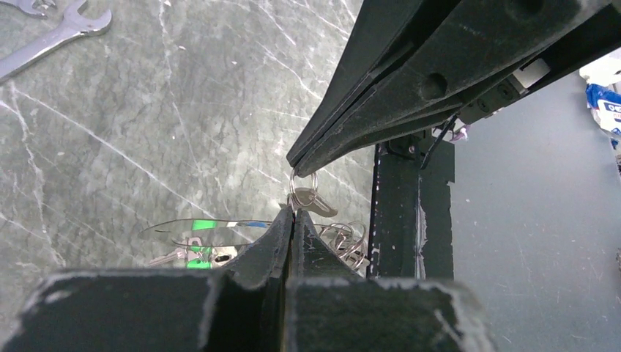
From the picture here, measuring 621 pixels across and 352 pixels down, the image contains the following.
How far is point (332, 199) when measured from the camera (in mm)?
391

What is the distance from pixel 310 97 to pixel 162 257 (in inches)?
10.65

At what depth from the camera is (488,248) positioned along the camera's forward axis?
1.418ft

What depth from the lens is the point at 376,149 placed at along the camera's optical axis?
440 mm

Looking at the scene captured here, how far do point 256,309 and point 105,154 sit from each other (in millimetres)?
355

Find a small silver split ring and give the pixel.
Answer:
(302, 184)

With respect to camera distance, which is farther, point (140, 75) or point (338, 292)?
point (140, 75)

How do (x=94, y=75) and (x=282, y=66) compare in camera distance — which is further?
(x=282, y=66)

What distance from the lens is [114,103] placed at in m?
0.351

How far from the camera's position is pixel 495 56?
3.08 inches

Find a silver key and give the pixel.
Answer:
(321, 206)

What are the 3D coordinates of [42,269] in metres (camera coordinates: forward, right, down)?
(0.280, -0.239, 0.082)

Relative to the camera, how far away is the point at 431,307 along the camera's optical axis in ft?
0.105

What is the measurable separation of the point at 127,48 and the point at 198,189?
0.654ft

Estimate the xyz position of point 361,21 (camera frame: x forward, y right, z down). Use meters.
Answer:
(0.103, 0.017, -0.051)

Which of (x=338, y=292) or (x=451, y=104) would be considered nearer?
(x=338, y=292)

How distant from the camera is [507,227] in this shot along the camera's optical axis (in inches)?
17.97

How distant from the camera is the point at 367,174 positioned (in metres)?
0.420

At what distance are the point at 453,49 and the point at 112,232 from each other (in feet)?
1.091
